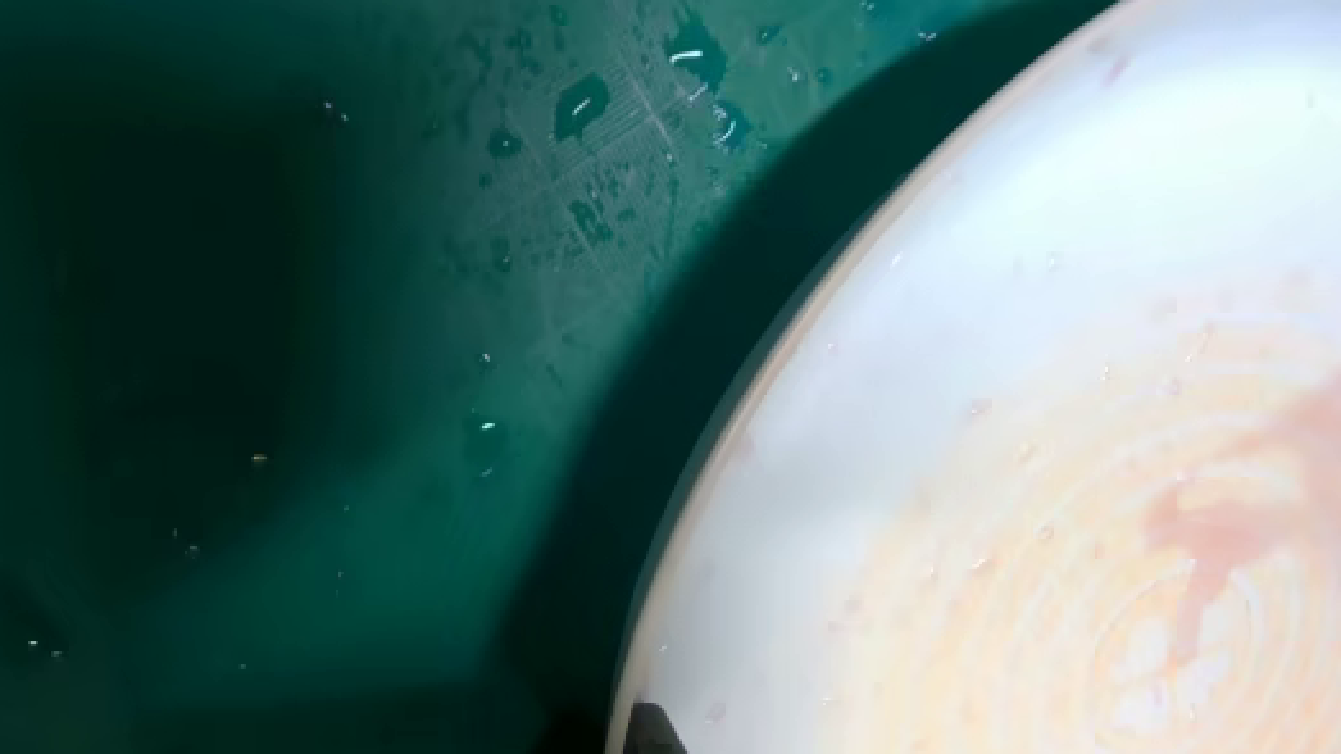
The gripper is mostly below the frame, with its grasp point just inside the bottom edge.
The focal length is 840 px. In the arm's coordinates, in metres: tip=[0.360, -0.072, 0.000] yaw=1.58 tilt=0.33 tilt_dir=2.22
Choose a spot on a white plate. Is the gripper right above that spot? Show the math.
White plate: pixel (1078, 398)
Spot straight below the gripper: (589, 725)
Offset right in the picture ≈ 0.061 m
Offset up in the picture ≈ 0.037 m
Picture right, in the arm's axes = (cos(yaw), sin(yaw)) = (cos(1.58), sin(1.58)) = (-0.009, 1.000)
Picture up, in the arm's axes = (-sin(yaw), cos(yaw)) = (-1.000, -0.009)
Move = offset right * picture right + offset up * picture up = 0.061 * (-0.009, 1.000) + 0.037 * (-1.000, -0.009) = (-0.038, 0.061) m
Goal = tip + move = (0.360, -0.072) + (-0.038, 0.061) = (0.322, -0.011) m
Distance to move = sqrt((-0.038)^2 + 0.061^2) = 0.072 m
Lined up (within 0.02 m)? 0.072 >= 0.02, so no
